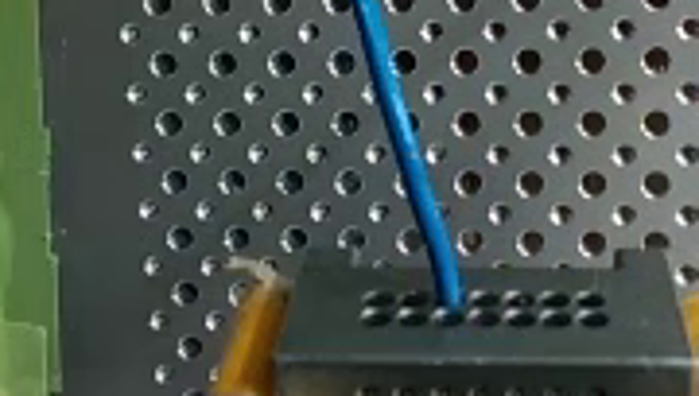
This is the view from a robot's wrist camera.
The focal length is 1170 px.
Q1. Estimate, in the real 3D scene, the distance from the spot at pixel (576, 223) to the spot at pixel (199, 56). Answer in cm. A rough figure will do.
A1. The actual distance between the spot at pixel (576, 223) and the spot at pixel (199, 56) is close to 13 centimetres.

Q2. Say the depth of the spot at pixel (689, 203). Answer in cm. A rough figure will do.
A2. Seen from the camera, the spot at pixel (689, 203) lies at a depth of 36 centimetres.

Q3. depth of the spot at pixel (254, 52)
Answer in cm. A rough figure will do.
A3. The z-distance from the camera to the spot at pixel (254, 52) is 38 centimetres.

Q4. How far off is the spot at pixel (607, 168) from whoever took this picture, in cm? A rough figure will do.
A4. The camera sees the spot at pixel (607, 168) at a depth of 37 centimetres.

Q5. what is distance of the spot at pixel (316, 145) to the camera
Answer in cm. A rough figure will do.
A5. From the look of it, the spot at pixel (316, 145) is 39 centimetres from the camera.

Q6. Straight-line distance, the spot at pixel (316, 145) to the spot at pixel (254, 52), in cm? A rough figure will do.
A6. Taking depth into account, the spot at pixel (316, 145) and the spot at pixel (254, 52) are 4 centimetres apart.

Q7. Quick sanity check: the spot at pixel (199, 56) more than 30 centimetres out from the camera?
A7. yes

